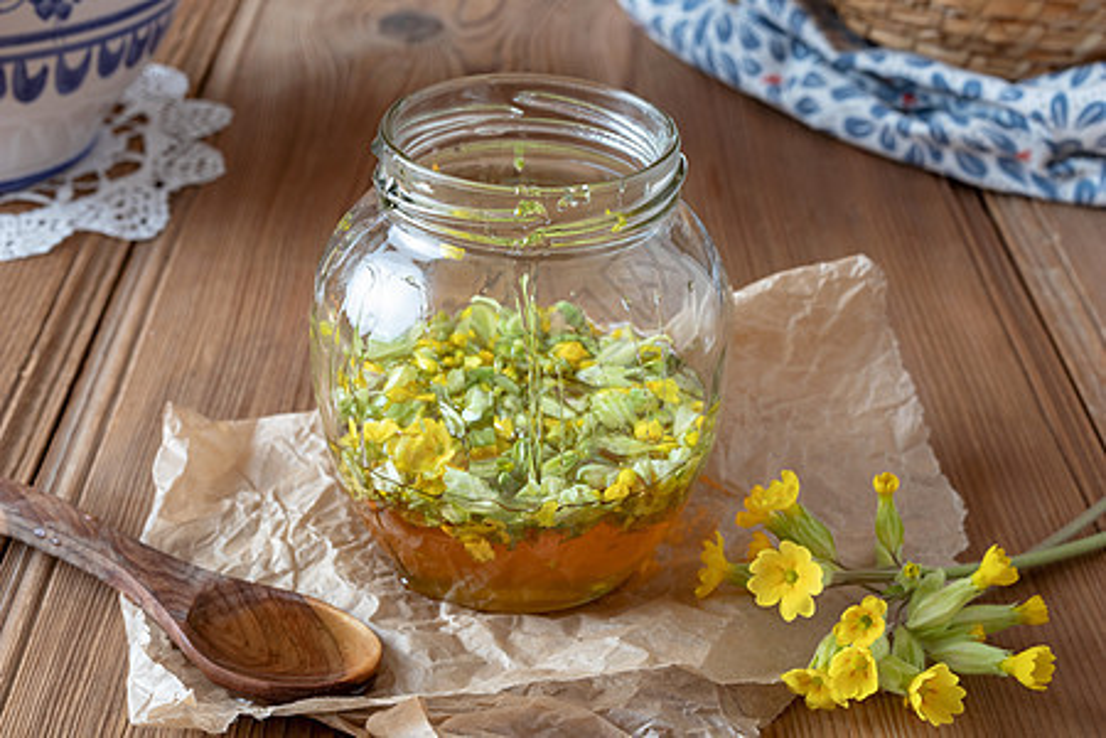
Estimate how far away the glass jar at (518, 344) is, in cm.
60.5
